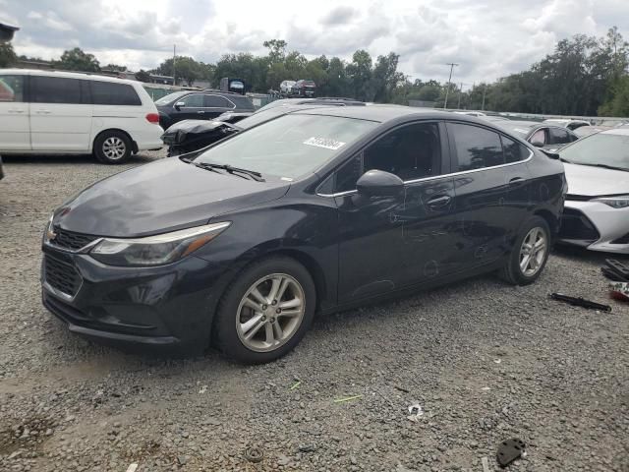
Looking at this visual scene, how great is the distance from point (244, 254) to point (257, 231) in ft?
0.54

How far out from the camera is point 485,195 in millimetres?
4449

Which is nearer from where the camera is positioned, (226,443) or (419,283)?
(226,443)

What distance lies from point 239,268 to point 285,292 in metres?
0.43

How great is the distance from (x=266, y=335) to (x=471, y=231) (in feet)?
6.53

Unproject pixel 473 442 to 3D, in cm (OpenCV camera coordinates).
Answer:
(83, 108, 279)

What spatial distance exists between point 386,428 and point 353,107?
2.63m

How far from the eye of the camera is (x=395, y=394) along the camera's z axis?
10.4 feet

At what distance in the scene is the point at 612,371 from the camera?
3641 millimetres

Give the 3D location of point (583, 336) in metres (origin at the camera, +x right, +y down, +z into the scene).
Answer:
(2.08, 0.78, 4.16)

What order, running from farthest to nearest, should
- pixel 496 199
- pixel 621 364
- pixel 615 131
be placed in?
pixel 615 131, pixel 496 199, pixel 621 364

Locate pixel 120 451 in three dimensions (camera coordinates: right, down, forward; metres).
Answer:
(-0.93, 1.03, 2.56)

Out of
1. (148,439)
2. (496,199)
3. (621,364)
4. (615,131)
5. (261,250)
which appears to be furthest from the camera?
(615,131)

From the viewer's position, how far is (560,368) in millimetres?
3627

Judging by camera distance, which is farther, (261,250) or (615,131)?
(615,131)

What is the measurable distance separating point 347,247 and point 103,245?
4.98 feet

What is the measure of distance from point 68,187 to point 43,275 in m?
5.62

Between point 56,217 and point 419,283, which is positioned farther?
point 419,283

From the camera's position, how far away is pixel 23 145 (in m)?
9.97

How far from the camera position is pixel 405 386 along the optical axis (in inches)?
129

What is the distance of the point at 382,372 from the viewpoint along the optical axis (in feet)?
11.2

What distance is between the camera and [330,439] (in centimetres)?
275

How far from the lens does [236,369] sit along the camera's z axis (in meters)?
3.33
